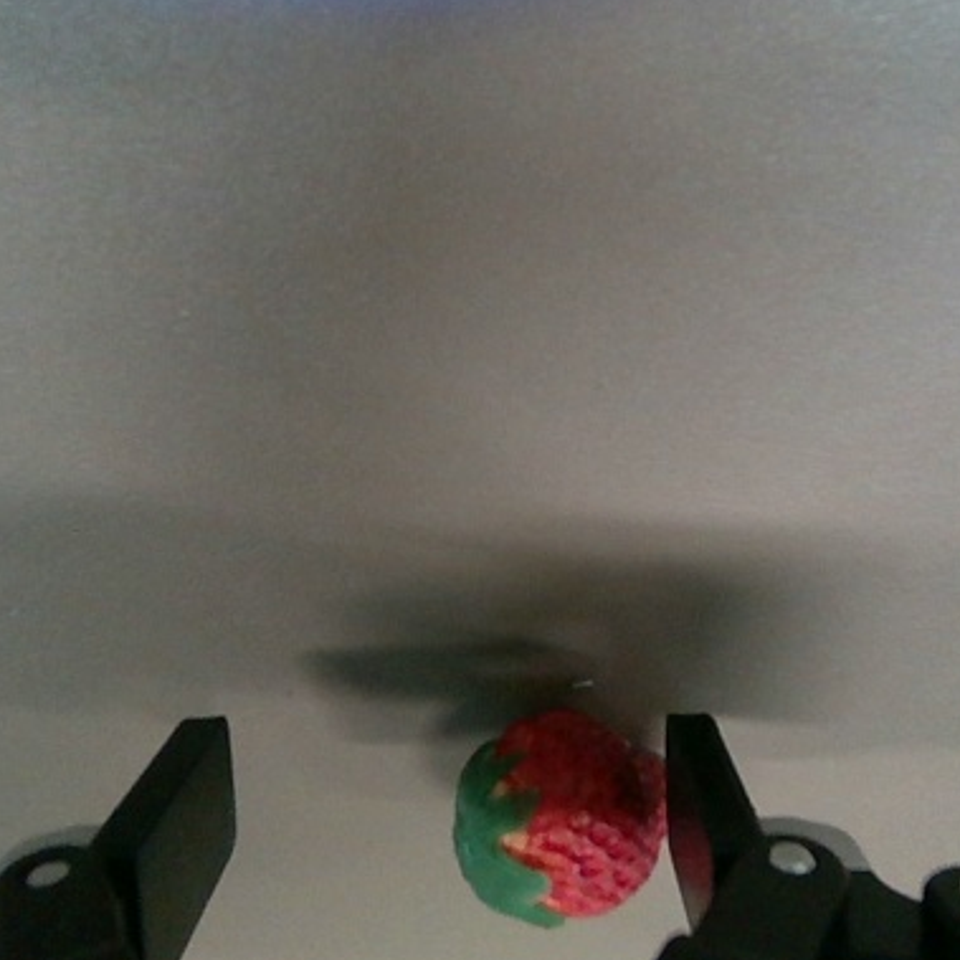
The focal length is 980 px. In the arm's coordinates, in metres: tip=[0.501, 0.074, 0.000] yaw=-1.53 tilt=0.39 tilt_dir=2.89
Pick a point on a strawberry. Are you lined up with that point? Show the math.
Strawberry: pixel (561, 801)
Where the gripper would land: (456, 710)
Offset right in the image ≈ 0.020 m
Offset up in the image ≈ 0.003 m
Image right, in the arm's axes = (cos(yaw), sin(yaw)) = (cos(-1.53), sin(-1.53)) = (0.041, -0.999)
Image up, in the arm's axes = (-sin(yaw), cos(yaw)) = (0.999, 0.041)
Move = offset right × image right + offset up × image up = 0.020 × (0.041, -0.999) + 0.003 × (0.999, 0.041) = (0.004, -0.020) m
New position = tip + move = (0.501, 0.074) + (0.004, -0.020) = (0.505, 0.054) m
Length of the move = √(0.004² + (-0.020)²) = 0.02040 m
Lined up (within 0.02 m)? 0.02040 ≥ 0.02, so no
